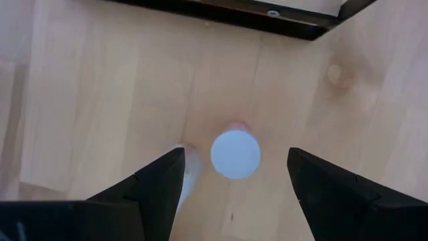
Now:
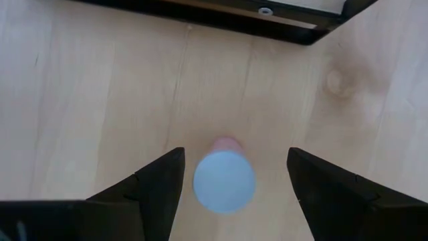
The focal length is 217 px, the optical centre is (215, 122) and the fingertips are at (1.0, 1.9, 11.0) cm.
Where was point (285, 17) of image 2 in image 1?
[290, 17]
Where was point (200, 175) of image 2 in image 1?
[216, 150]
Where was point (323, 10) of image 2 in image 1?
[322, 13]
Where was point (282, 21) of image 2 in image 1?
[288, 19]
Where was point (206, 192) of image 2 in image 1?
[222, 163]
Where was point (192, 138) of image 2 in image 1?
[207, 122]
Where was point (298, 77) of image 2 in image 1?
[302, 69]
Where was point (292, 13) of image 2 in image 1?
[296, 15]
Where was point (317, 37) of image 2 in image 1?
[319, 34]
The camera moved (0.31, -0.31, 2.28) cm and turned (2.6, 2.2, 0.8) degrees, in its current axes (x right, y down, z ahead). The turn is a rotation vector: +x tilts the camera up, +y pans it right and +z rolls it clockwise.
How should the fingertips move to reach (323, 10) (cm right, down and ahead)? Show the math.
In image 1: (322, 13)
Lens distortion: small
With the camera's turn undone = (322, 13) rotated by (-2.6, -2.2, -0.8) degrees = (308, 25)
Parallax in x = 308 - 323 = -15 px
Pixels from centre = 308 - 215 = 93 px
Depth = (focal length * move right - pixels from centre * move ahead) / parallax = (217 * 0.31 - 93 * 2.28) / (-15) = (67.27 - 212.04) / (-15) = -144.77 / (-15) = 9.7 cm
Right of the camera = (x - centre x) * depth / focal length = (323 - 215) * 9.7 / 217 = 4.8 cm
Down from the camera = (y - centre y) * depth / focal length = (10 - 122) * 9.7 / 217 = -5.0 cm
Offset = (right, down, depth) - fingertips = (4.8, -5.0, 9.7) - (1.0, 1.9, 11.0) = (3.8, -6.9, -1.3) cm
If I closed now, would that point be between the fingertips? no
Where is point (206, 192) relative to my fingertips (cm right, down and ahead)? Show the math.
In image 1: (222, 163)
Lens distortion: small
With the camera's turn undone = (222, 163) rotated by (-2.6, -2.2, -0.8) degrees = (214, 173)
Parallax in y = 173 - 192 = -19 px
Pixels from centre = 173 - 122 = 51 px
Depth = (focal length * move down - pixels from centre * move ahead) / parallax = (217 * (-0.31) - 51 * 2.28) / (-19) = (-67.27 - 116.28) / (-19) = -183.55 / (-19) = 9.7 cm
Right of the camera = (x - centre x) * depth / focal length = (206 - 215) * 9.7 / 217 = -0.4 cm
Down from the camera = (y - centre y) * depth / focal length = (192 - 122) * 9.7 / 217 = 3.1 cm
Offset = (right, down, depth) - fingertips = (-0.4, 3.1, 9.7) - (1.0, 1.9, 11.0) = (-1.4, 1.2, -1.3) cm
If I closed now, would that point be between the fingertips? yes
